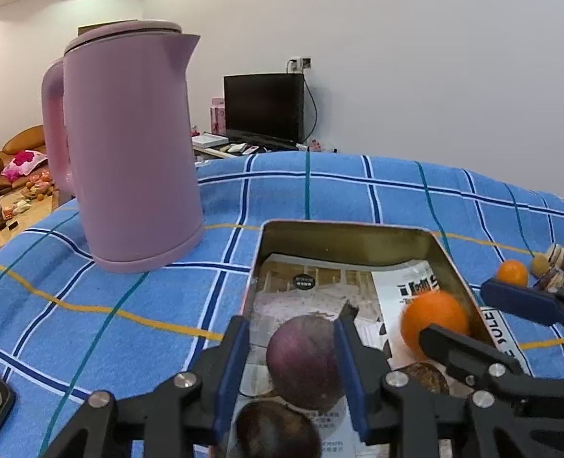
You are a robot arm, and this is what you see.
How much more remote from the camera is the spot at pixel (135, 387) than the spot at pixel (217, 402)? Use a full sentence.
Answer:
Measured from the camera, the spot at pixel (135, 387) sits behind the spot at pixel (217, 402) by 0.075 metres.
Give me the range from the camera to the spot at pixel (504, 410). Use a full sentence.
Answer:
The spot at pixel (504, 410) lies at roughly 0.050 metres from the camera.
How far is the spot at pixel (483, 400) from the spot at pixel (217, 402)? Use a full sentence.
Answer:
Measured in 3D, the distance from the spot at pixel (483, 400) to the spot at pixel (217, 402) is 0.074 metres.
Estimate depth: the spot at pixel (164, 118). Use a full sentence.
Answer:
Relative to the camera, the spot at pixel (164, 118) sits at a depth of 0.224 metres.
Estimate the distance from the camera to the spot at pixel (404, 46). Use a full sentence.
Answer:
The range from the camera to the spot at pixel (404, 46) is 1.161 metres.
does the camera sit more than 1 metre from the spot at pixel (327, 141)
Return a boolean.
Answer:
True
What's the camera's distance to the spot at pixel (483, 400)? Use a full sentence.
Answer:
Measured from the camera, the spot at pixel (483, 400) is 0.056 metres away.
